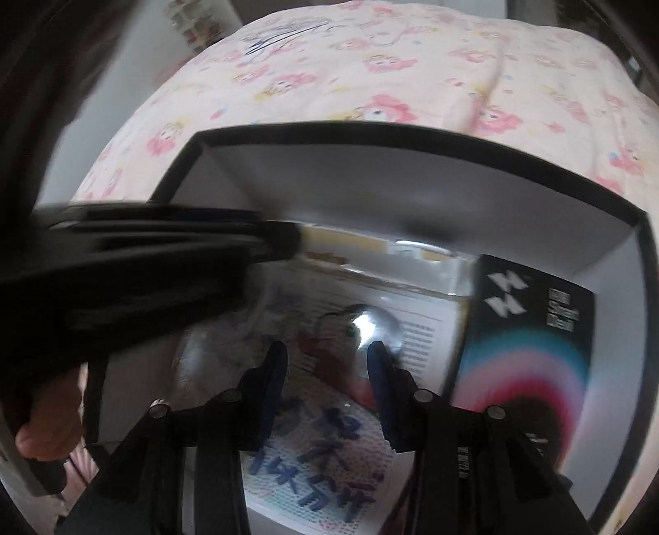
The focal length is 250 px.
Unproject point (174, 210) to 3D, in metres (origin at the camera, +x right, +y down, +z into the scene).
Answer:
(-0.071, -0.032, 0.099)

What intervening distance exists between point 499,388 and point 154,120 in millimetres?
652

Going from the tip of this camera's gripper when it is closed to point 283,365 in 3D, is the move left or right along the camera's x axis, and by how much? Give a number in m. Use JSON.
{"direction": "left", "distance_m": 0.020}

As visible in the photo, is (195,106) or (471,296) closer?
(471,296)

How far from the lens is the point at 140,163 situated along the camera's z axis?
13.11 inches

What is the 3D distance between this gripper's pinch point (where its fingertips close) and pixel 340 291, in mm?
35

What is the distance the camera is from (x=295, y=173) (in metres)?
0.151

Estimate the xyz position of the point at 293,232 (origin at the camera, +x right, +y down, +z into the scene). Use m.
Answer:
(-0.016, -0.022, 0.117)

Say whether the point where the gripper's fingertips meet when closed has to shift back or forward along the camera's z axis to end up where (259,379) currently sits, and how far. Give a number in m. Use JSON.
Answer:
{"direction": "back", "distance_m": 0.040}

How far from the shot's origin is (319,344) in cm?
13.8

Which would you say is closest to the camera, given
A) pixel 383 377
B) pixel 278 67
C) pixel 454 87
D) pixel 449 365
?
pixel 383 377

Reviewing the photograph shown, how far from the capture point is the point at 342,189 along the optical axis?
0.152m

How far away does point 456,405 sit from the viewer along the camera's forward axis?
10.8cm

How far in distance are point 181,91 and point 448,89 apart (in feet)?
1.764

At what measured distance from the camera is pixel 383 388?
3.44 inches

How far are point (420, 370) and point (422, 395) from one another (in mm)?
46

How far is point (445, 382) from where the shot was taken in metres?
0.114

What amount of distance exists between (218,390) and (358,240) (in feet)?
0.451

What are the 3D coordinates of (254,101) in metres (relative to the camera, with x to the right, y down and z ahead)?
(-0.113, -0.275, 0.312)

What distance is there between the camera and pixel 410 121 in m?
0.220

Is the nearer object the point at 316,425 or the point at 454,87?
the point at 316,425

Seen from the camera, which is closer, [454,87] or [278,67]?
[454,87]

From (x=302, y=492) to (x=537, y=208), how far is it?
205 mm

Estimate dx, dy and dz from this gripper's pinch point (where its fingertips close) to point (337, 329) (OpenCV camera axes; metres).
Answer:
(0.004, -0.009, 0.009)

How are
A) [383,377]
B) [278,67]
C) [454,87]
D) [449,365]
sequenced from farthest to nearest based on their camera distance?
[278,67] > [454,87] > [449,365] > [383,377]

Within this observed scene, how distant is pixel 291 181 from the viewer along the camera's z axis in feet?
0.524

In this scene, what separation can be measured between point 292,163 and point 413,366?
135mm
